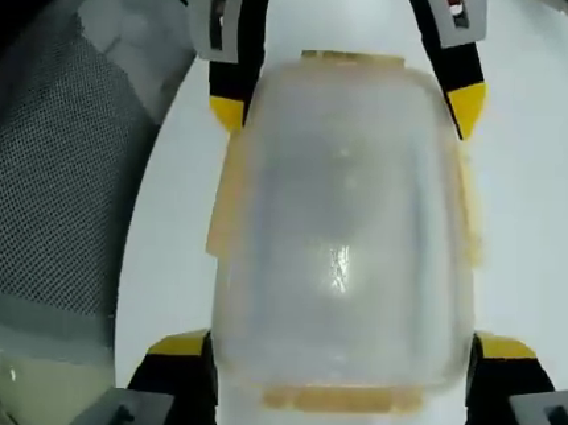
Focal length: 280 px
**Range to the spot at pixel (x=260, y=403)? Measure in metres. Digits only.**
0.150

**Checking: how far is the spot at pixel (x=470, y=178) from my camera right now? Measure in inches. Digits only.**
7.0

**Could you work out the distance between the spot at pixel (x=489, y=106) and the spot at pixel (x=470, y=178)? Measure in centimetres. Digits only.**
9.3

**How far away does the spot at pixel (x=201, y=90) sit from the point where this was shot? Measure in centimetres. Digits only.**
25.0

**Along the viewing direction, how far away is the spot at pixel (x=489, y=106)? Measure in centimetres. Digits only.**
19.8

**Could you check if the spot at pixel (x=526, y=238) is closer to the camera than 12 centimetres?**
Nope

